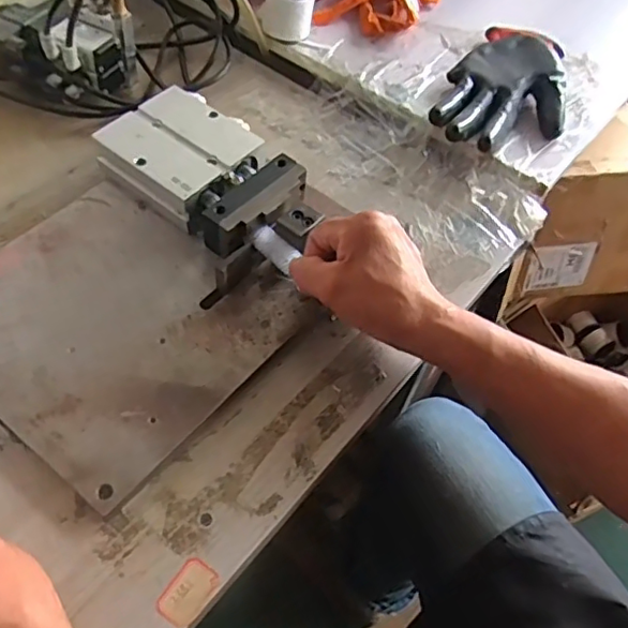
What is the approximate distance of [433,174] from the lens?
582mm

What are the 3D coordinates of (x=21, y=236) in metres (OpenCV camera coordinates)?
(-0.236, -0.063, 0.489)

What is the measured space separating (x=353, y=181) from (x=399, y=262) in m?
0.192

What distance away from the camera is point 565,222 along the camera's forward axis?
0.840 m

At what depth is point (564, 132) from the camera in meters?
0.614

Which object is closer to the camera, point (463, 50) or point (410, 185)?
point (410, 185)

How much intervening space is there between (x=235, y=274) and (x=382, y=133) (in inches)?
9.28

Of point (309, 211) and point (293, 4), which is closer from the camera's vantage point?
point (309, 211)

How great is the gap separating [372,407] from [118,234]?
0.820 ft

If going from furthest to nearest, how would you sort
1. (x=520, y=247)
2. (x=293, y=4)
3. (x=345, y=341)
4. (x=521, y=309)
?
(x=521, y=309) → (x=293, y=4) → (x=520, y=247) → (x=345, y=341)

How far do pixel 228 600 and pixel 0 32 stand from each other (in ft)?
2.795

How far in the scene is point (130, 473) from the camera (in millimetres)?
385

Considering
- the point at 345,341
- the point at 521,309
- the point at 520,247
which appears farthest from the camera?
the point at 521,309

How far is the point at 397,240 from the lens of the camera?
418 mm

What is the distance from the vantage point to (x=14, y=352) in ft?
1.415

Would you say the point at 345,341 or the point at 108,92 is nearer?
the point at 345,341

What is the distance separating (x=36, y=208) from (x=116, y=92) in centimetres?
16.4

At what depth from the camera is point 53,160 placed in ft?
1.847

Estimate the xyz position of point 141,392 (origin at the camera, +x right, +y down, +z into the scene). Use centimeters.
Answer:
(-12.0, 5.5, 41.7)

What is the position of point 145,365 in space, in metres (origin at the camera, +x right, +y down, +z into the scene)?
(-0.121, 0.037, 0.430)

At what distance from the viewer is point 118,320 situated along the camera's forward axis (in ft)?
1.482

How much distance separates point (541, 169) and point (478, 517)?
32.1 cm

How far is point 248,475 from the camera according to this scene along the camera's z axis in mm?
402
